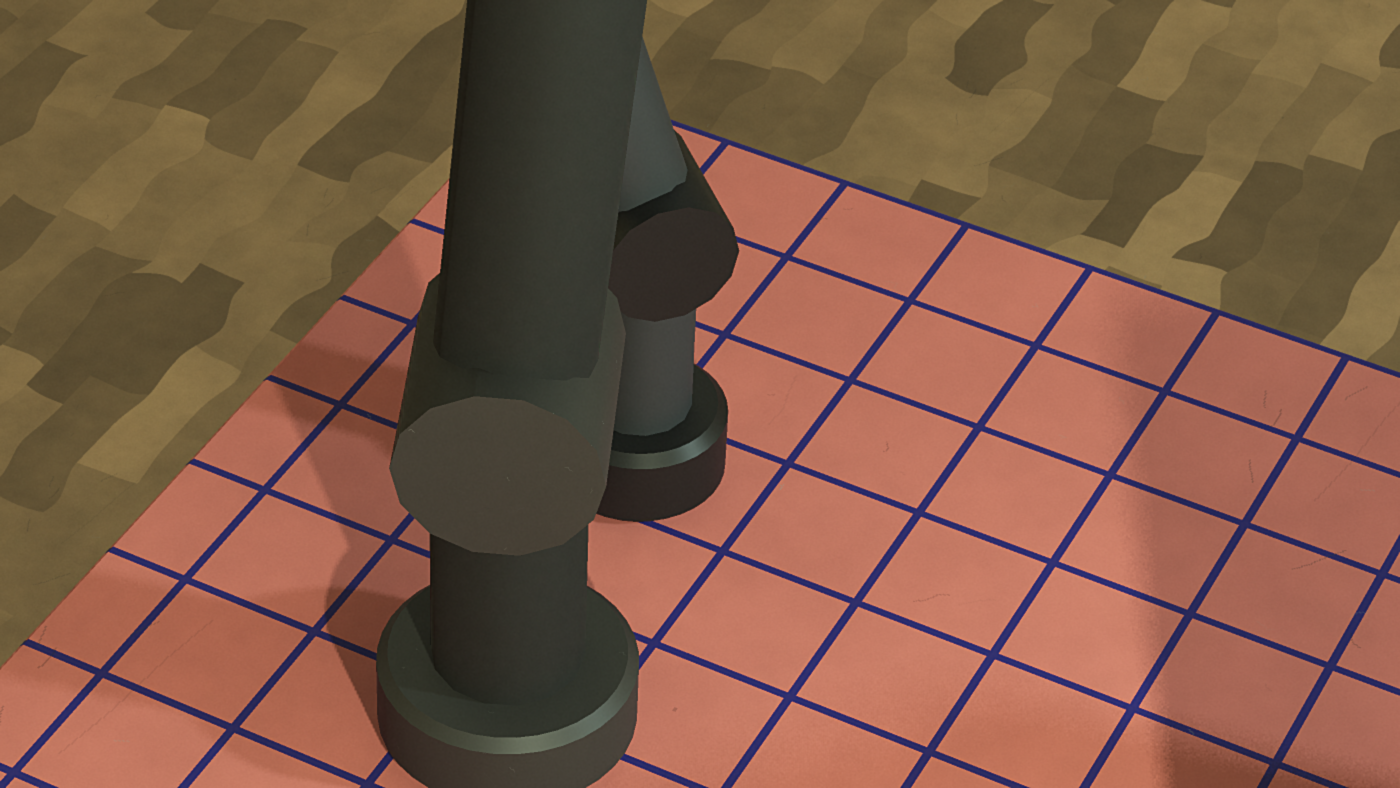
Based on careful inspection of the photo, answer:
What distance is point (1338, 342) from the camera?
2708 mm

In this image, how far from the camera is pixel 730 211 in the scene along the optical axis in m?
1.671

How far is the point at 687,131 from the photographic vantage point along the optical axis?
1.709 metres

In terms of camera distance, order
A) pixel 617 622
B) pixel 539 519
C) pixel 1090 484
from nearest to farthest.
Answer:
pixel 539 519 < pixel 617 622 < pixel 1090 484

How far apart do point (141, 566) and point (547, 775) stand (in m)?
0.194

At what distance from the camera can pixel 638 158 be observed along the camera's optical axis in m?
1.423

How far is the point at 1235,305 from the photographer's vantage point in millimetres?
2733

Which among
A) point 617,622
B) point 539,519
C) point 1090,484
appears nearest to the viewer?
point 539,519

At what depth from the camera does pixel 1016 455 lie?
61.63 inches

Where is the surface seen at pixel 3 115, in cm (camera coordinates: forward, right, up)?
(283.7, -48.9, 19.6)

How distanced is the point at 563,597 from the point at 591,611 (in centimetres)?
6.0

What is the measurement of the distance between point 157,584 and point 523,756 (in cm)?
17.9

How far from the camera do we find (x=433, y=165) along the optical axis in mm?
2814

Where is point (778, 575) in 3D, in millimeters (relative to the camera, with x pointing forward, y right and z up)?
(1511, 29, -68)

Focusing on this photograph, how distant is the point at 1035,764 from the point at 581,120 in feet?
1.106

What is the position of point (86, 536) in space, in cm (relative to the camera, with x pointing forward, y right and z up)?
(252.4, -38.4, -8.9)

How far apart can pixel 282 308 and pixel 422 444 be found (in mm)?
1396

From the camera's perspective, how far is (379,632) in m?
1.481

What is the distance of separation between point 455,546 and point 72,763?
6.76 inches

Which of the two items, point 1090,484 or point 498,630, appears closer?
point 498,630

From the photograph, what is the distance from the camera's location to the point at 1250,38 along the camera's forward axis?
2.960 metres

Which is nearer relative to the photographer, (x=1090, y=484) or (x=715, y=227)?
(x=715, y=227)
